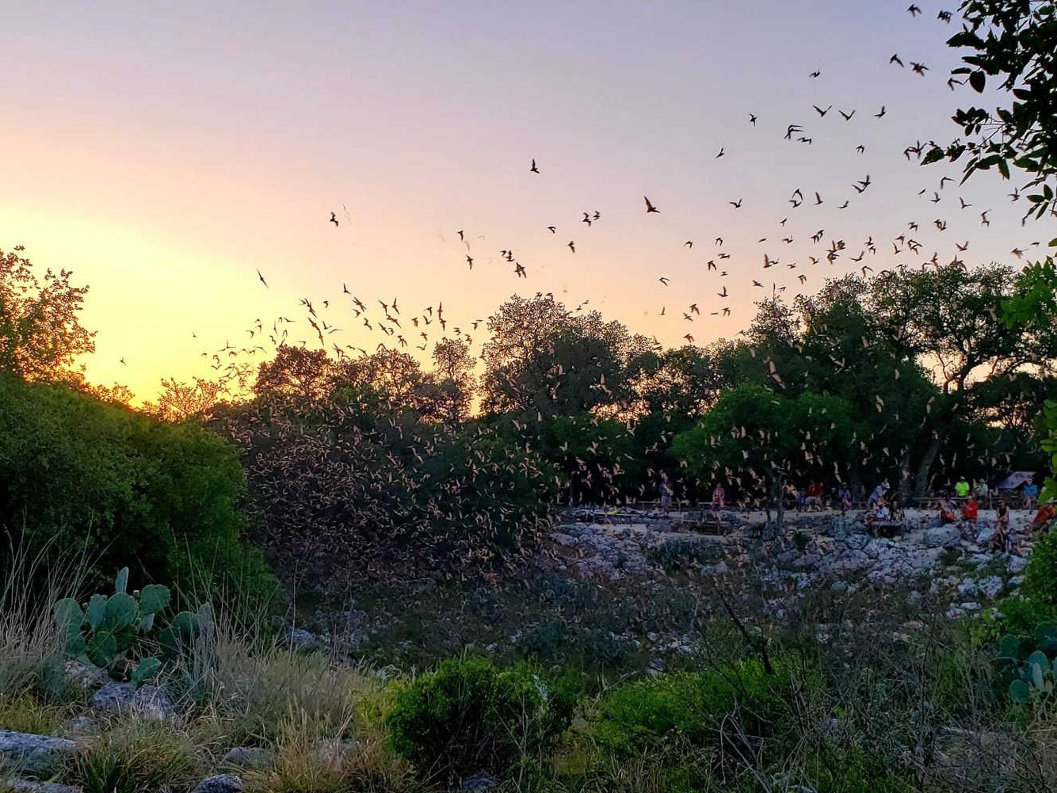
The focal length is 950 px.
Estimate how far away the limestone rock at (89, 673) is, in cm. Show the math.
Endpoints: (63, 668), (109, 680)
Actual span: about 31.6 cm
Apparent span = sqrt((109 - 63)^2 + (680 - 668)^2) = 48 px
Depth = focal length * actual span / apparent span = 950 * 31.6 / 48 = 625.4 cm
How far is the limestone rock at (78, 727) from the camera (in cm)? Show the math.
Endpoints: (61, 729), (99, 726)
Actual span: about 20.9 cm
Apparent span = sqrt((99 - 61)^2 + (729 - 726)^2) = 38 px
Depth = focal length * actual span / apparent span = 950 * 20.9 / 38 = 522.5 cm
